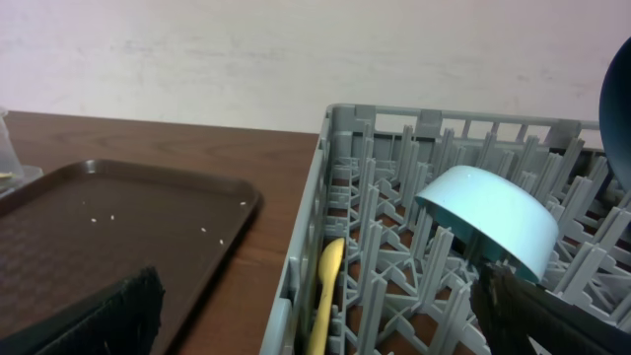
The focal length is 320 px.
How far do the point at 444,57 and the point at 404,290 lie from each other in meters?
0.400

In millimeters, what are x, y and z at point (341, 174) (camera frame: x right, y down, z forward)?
(42, -3, 460)

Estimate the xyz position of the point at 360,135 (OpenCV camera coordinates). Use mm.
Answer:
(71, -60, 473)

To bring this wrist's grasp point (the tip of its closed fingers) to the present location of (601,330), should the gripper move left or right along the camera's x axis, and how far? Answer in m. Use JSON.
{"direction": "right", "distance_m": 0.055}

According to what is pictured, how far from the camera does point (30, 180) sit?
0.426 meters

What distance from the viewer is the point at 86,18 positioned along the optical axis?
56.6 cm

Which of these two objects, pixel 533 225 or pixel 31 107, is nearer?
pixel 533 225

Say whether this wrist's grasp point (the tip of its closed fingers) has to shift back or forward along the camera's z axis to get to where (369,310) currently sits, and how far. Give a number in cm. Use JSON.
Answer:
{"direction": "forward", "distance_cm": 11.1}

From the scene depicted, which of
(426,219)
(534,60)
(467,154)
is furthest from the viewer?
(534,60)

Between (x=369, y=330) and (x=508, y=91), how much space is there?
496 mm

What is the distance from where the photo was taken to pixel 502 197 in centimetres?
23.6

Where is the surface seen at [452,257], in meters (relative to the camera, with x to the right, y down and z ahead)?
(0.141, 0.083, 0.323)

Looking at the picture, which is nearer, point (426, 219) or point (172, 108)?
point (426, 219)

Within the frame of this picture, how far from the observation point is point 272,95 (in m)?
0.587

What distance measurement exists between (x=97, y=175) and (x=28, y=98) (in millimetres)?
387

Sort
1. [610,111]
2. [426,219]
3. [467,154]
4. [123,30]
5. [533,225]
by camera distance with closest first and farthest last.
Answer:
[533,225]
[426,219]
[610,111]
[467,154]
[123,30]

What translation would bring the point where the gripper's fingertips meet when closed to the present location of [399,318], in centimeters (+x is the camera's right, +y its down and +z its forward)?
(6.9, 7.6, 15.5)

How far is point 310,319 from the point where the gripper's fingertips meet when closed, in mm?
165

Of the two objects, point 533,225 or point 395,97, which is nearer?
point 533,225

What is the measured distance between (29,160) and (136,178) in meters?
0.199

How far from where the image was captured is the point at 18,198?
39.6cm

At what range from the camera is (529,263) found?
223 mm

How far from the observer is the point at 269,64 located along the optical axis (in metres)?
0.561

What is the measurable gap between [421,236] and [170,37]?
1.746 ft

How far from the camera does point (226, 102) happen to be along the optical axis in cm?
60.5

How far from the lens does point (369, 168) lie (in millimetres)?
334

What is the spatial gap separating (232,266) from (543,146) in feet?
1.429
